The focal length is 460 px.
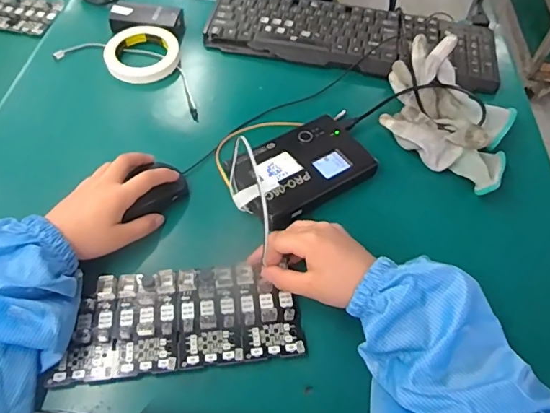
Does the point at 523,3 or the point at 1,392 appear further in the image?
the point at 523,3

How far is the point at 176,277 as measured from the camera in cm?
45.4

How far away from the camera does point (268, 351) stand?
0.42 meters

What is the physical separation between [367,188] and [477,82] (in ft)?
0.74

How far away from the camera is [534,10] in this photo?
71.26 inches

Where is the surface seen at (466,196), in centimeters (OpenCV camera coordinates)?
(23.3, -1.2, 56.5)

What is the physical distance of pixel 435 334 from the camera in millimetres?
373

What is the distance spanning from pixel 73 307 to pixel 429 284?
310 mm

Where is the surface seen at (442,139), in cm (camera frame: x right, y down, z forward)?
(20.2, -8.0, 55.5)

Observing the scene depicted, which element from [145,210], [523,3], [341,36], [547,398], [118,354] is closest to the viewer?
[547,398]

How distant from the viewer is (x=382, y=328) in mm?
381

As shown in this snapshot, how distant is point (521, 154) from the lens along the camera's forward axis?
0.56 meters

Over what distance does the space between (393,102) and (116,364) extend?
460mm

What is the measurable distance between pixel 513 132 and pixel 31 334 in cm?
57.2

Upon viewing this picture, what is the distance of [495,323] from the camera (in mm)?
390

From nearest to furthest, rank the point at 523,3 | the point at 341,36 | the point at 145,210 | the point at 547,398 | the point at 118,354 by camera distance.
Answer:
the point at 547,398, the point at 118,354, the point at 145,210, the point at 341,36, the point at 523,3

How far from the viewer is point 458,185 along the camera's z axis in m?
0.57

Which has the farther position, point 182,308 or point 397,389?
point 182,308

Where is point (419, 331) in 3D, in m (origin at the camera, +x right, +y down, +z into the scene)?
(0.117, 0.101, 0.379)

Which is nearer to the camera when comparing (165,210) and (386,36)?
(165,210)

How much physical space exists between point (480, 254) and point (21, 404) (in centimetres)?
49.9

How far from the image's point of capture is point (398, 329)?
38.2 cm

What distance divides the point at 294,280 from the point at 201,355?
4.22 inches
